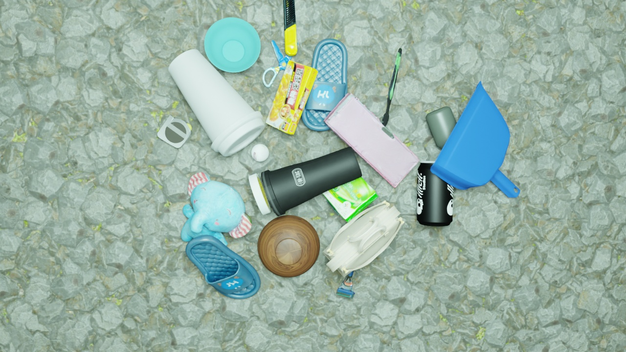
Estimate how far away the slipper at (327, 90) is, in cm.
101.8
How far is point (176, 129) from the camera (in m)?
1.02
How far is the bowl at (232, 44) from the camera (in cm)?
100.4
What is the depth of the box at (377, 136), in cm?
101.8
